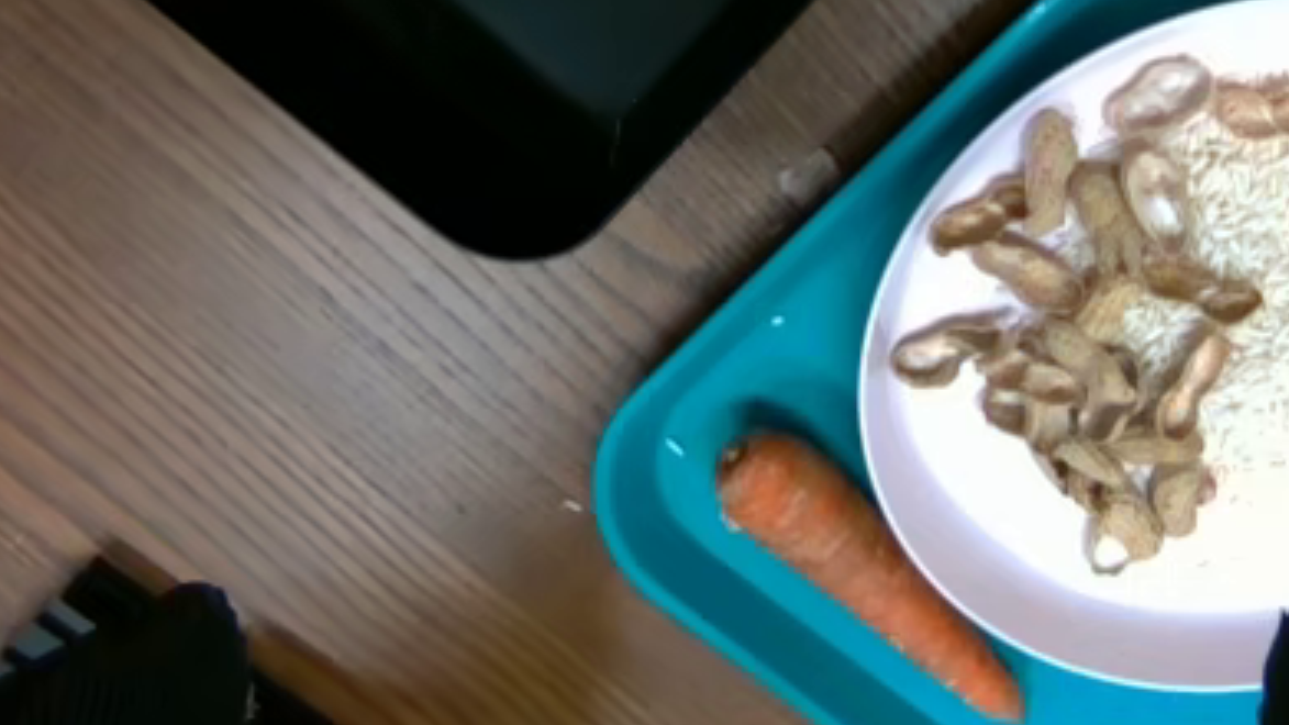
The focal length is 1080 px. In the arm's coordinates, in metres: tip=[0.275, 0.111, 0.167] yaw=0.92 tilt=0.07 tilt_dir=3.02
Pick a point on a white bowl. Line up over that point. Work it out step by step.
White bowl: at (1139, 631)
Spot straight below the gripper: (783, 128)
Offset right in the image ≈ 0.100 m
Offset up in the image ≈ -0.136 m
Image right, in the arm's axes = (cos(yaw), sin(yaw)) = (cos(0.92), sin(0.92)) = (0.606, 0.796)
Image up, in the arm's axes = (-sin(yaw), cos(yaw)) = (-0.796, 0.606)
Move = offset right × image right + offset up × image up = 0.100 × (0.606, 0.796) + (-0.136) × (-0.796, 0.606) = (0.169, -0.003) m
Target = tip + move = (0.275, 0.111) + (0.169, -0.003) = (0.444, 0.108) m
Distance to move = √(0.169² + (-0.003)²) = 0.169 m
Lined up to begin with (within 0.02 m)? 0.169 ≥ 0.02, so no
